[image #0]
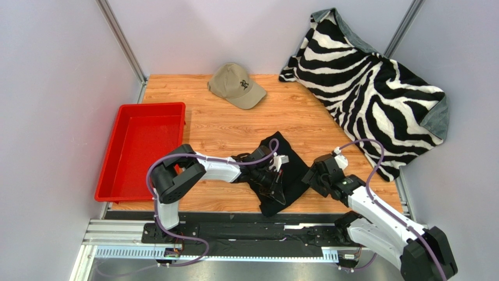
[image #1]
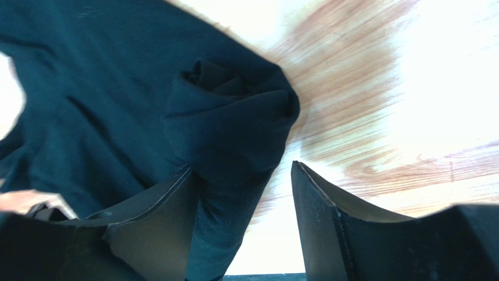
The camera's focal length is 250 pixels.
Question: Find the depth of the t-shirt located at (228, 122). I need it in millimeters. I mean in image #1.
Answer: 128 millimeters.

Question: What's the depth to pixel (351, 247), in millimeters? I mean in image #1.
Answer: 62 millimeters.

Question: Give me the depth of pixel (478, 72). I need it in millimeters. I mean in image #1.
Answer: 110 millimeters.

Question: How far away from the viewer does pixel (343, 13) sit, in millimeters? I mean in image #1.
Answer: 122 millimeters.

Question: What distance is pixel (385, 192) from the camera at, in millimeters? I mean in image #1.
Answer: 146 millimeters.

